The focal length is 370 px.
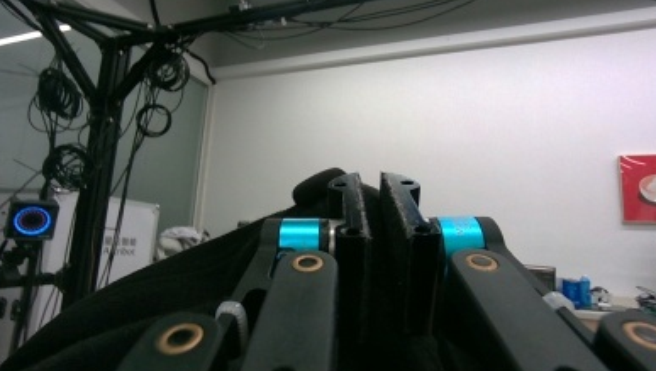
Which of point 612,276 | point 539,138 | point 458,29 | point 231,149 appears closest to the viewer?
point 612,276

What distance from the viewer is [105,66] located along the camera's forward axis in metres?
1.533

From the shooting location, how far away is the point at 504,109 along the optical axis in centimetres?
311.7

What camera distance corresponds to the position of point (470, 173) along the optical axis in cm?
310.5

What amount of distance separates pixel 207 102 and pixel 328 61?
145.9cm

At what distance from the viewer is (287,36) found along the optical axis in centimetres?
407.7

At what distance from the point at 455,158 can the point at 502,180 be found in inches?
16.62

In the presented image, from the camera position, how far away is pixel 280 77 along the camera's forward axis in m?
3.973

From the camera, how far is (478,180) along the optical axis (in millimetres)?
3076

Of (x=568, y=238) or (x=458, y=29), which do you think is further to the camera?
(x=458, y=29)

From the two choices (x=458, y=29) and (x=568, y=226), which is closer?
(x=568, y=226)

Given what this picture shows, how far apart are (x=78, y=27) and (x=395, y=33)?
2.872 metres

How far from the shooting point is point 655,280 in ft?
8.384

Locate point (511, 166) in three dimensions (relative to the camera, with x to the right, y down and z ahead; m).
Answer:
(1.511, -0.154, 3.014)

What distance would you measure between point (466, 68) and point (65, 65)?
298.5 centimetres

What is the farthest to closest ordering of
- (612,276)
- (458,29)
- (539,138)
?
1. (458,29)
2. (539,138)
3. (612,276)

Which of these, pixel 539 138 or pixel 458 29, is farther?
pixel 458 29

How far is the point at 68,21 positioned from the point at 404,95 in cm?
264.2

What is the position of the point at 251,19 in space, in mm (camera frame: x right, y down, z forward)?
(-272, -594, 1324)

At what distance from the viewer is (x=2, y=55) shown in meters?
2.500

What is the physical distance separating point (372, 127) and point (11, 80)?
2749 millimetres

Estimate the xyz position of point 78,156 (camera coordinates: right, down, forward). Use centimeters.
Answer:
(-93.6, -10.8, 139.0)

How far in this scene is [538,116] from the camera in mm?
3021
